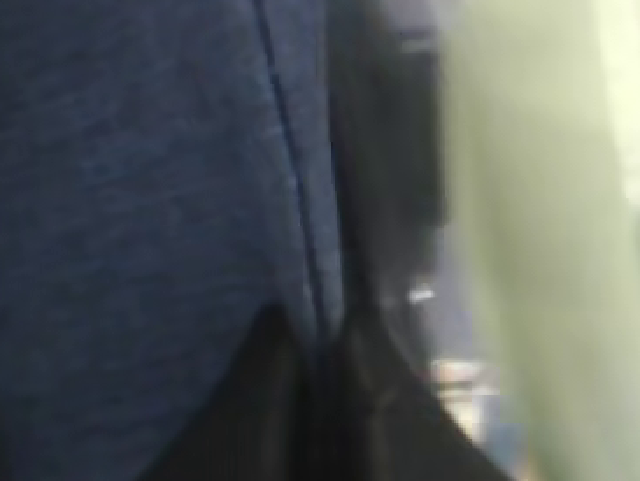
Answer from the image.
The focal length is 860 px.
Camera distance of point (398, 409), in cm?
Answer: 9.1 cm.
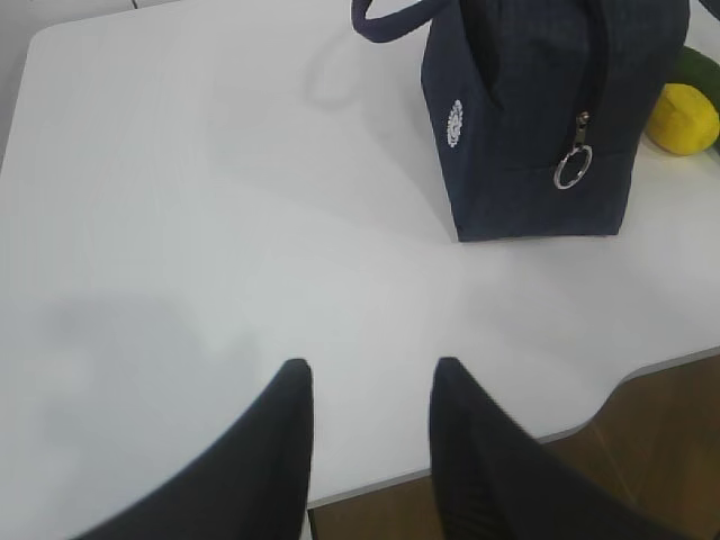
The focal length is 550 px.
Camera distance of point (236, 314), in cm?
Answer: 39.8 cm.
